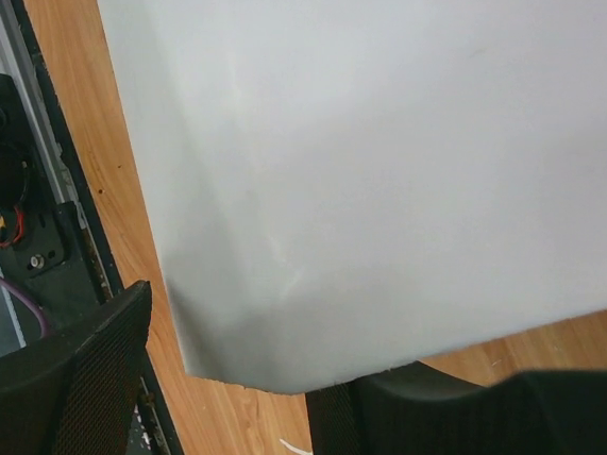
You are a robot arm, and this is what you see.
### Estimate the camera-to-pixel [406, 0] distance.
The depth is 0.077 m.

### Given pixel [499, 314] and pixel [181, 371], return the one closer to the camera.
Pixel [499, 314] is nearer.

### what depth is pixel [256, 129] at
Roughly 0.087 m.

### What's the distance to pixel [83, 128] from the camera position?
0.395 m from the camera.

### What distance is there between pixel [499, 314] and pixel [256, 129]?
Approximately 0.051 m.

